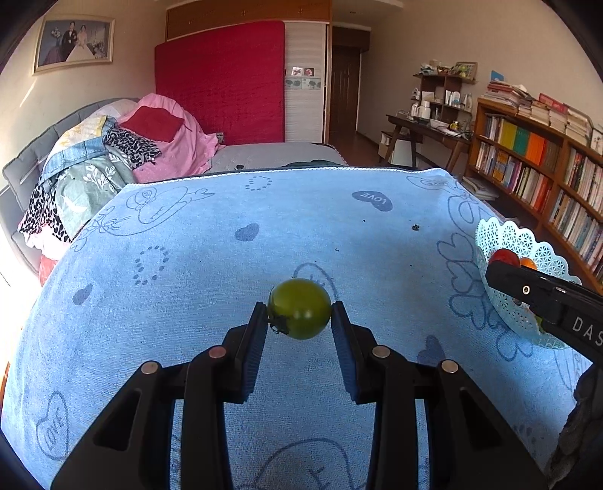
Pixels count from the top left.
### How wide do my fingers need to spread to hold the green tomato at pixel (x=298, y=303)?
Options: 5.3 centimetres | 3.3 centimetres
3.3 centimetres

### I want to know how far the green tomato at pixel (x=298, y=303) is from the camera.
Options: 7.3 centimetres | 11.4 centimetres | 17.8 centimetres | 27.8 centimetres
11.4 centimetres

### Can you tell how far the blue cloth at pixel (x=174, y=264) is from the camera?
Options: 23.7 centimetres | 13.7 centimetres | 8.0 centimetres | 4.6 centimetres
23.7 centimetres

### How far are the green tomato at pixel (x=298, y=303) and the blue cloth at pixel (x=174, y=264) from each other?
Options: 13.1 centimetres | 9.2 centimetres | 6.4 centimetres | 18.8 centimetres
18.8 centimetres

